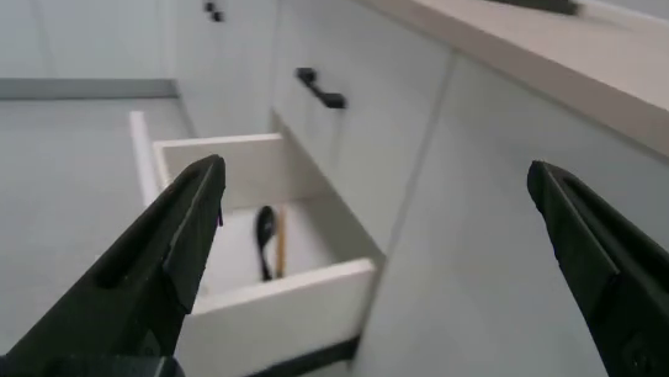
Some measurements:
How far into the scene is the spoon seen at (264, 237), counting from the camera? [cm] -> It's about 64.5 centimetres away.
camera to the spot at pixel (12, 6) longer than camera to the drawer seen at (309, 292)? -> yep
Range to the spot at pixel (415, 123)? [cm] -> Maybe 34.7 centimetres.
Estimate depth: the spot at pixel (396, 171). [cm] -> I'd estimate 38.3 centimetres.
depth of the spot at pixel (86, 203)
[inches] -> 46.0 inches from the camera.
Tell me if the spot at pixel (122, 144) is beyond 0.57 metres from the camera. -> yep
